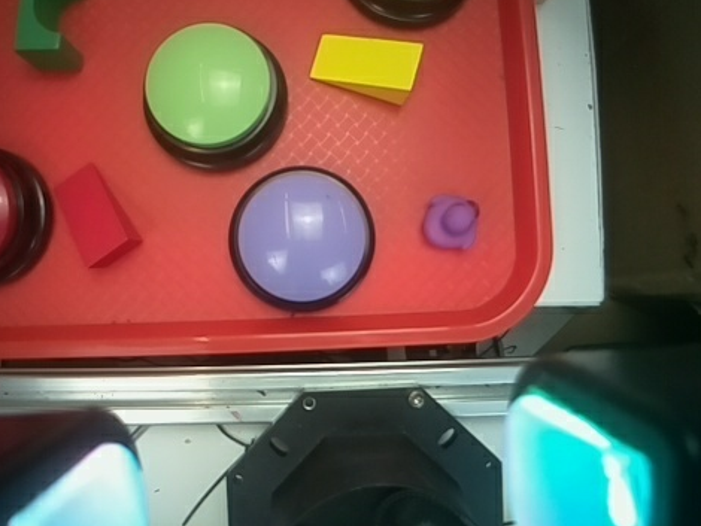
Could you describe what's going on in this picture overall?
Several colourful domed buttons with dark bases are spread out with a few toy blocks and a small purple object. Below them are a metal rail and a black mechanical part, with blurry gripper fingers glowing at the bottom corners.

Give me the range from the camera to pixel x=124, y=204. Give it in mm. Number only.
285

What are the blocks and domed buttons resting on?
They are resting on a red plastic tray with a textured surface.

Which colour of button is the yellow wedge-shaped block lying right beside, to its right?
The green one

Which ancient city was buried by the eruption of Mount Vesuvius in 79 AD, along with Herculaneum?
Pompeii

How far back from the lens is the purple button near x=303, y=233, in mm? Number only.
260

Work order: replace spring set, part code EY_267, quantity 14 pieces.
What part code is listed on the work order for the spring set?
The part code listed is EY_267.

